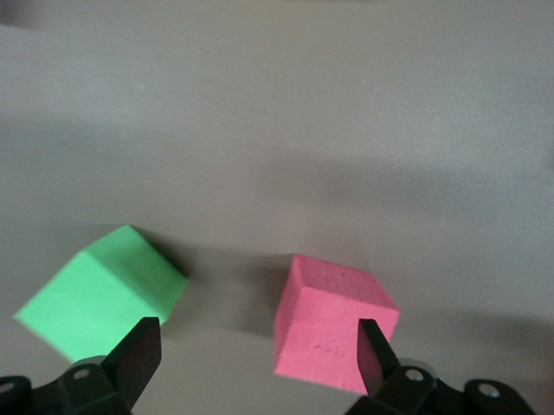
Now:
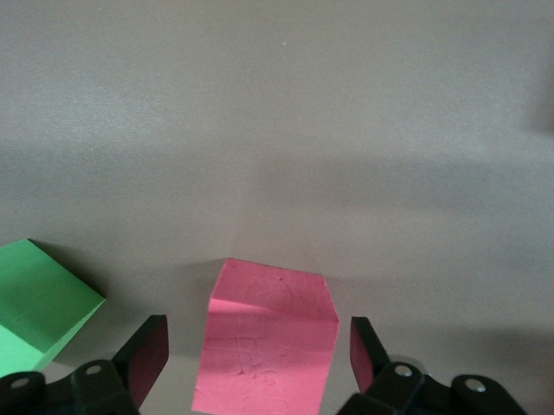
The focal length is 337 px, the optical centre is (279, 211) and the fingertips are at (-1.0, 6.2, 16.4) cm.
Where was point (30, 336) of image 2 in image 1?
[153, 306]
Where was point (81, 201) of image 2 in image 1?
[176, 196]
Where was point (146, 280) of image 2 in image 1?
[225, 267]
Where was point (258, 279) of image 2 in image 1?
[327, 273]
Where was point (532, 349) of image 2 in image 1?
[537, 335]
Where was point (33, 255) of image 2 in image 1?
[136, 239]
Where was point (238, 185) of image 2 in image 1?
[310, 191]
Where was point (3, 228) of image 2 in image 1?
[109, 214]
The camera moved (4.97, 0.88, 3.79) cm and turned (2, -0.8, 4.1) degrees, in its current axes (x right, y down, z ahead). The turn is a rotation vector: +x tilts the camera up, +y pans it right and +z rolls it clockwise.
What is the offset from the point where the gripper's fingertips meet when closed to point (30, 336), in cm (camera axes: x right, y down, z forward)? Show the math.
Same point in image 1: (153, 306)
Lens distortion: small
Corrected for the turn = (153, 306) rotated by (-2, 0.8, -4.1) degrees = (165, 327)
Parallax in x = 165 - 30 = 135 px
Pixels from centre = 165 - 279 = -114 px
Depth = (focal length × move right - pixels from centre × move ahead) / parallax = (337 × 4.97 - (-114) × 3.79) / 135 = (1674.89 - (-432.06)) / 135 = 2106.95 / 135 = 15.6 cm
Right of the camera ≈ -11.7 cm
Down from the camera ≈ 5.9 cm
From the fingertips = (right, down, depth) - fingertips = (-11.7, 5.9, 15.6) - (-1.0, 6.2, 16.4) = (-10.7, -0.3, -0.8) cm
If I closed now, would that point be between the fingertips? no
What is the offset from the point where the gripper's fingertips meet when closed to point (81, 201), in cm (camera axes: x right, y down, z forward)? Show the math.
Same point in image 1: (176, 196)
Lens distortion: small
Corrected for the turn = (176, 196) rotated by (-2, 0.8, -4.1) degrees = (181, 215)
Parallax in x = 181 - 81 = 100 px
Pixels from centre = 181 - 279 = -98 px
Depth = (focal length × move right - pixels from centre × move ahead) / parallax = (337 × 4.97 - (-98) × 3.79) / 100 = (1674.89 - (-371.42)) / 100 = 2046.31 / 100 = 20.5 cm
Right of the camera = (x - centre x) × depth / focal length = (81 - 279) × 20.5 / 337 = -12.0 cm
Down from the camera = (y - centre y) × depth / focal length = (201 - 211) × 20.5 / 337 = -0.6 cm
From the fingertips = (right, down, depth) - fingertips = (-12.0, -0.6, 20.5) - (-1.0, 6.2, 16.4) = (-11.0, -6.8, 4.1) cm
If I closed now, would that point be between the fingertips? no
